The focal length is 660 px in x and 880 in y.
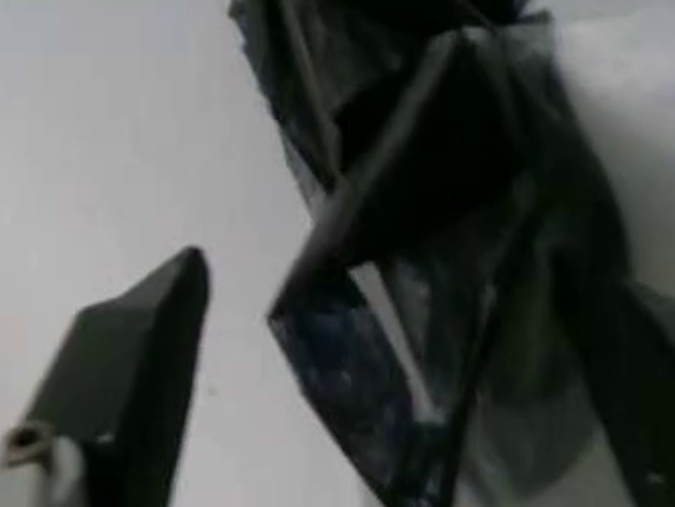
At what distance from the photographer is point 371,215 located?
0.11m

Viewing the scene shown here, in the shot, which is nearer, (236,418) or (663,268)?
(663,268)

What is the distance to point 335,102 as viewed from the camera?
12.9 cm

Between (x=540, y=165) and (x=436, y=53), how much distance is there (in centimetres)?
2.5

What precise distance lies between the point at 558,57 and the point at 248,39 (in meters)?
0.06

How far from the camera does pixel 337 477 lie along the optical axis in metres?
0.23

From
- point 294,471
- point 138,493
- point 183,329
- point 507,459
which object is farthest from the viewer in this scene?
point 294,471

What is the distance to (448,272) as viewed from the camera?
0.12 metres

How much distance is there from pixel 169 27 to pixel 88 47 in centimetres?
3.4

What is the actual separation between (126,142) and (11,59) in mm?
50

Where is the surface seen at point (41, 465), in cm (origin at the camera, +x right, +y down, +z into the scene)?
(-3.4, 1.8, 7.3)

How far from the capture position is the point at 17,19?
21.7cm

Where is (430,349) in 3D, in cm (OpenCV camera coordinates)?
(1.6, 1.2, 11.3)

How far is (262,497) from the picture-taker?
0.25 m

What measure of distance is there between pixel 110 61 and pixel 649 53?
0.501 ft

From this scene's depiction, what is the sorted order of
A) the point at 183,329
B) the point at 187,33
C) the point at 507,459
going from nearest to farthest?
the point at 183,329 < the point at 507,459 < the point at 187,33

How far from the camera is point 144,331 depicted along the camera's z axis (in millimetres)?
93

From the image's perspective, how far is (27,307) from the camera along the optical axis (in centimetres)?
27.3

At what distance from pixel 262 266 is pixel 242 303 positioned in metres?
0.02

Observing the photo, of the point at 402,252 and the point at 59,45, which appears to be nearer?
the point at 402,252

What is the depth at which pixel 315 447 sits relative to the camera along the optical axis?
229mm

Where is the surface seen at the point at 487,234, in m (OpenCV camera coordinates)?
(0.026, -0.002, 0.115)
